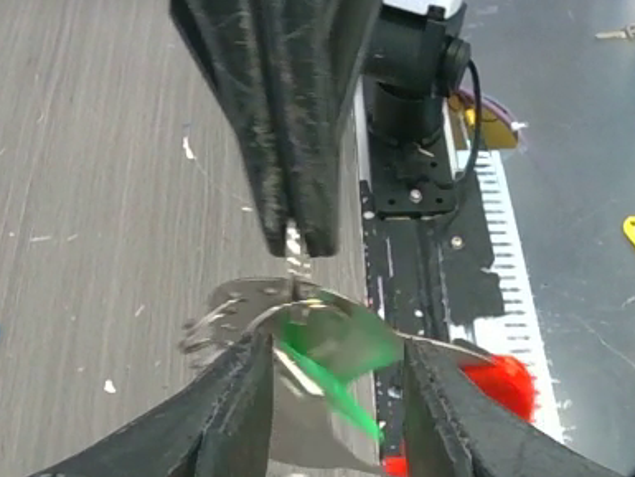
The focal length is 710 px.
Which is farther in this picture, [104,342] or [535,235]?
[535,235]

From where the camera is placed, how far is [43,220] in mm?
605

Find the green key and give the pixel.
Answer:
(332,349)

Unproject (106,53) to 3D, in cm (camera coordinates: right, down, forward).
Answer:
(-21.1, -18.5, 73.0)

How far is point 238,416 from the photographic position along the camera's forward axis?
0.102 m

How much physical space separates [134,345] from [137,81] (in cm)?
28.8

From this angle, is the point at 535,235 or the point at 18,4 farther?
the point at 18,4

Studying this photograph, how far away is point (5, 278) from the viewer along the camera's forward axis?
0.573 metres

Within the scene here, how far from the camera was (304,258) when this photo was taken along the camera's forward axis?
0.139m

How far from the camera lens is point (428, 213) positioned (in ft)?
1.951

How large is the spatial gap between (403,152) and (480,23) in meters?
0.213

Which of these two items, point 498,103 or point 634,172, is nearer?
point 634,172

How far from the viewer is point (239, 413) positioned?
0.340 ft

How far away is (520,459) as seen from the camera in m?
0.080

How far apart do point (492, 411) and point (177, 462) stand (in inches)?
1.75

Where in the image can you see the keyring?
[228, 314]

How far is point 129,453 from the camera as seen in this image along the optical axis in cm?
8.4

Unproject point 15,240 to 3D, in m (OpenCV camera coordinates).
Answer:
(-0.248, 0.002, 0.595)

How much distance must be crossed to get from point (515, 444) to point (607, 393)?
46.5 cm
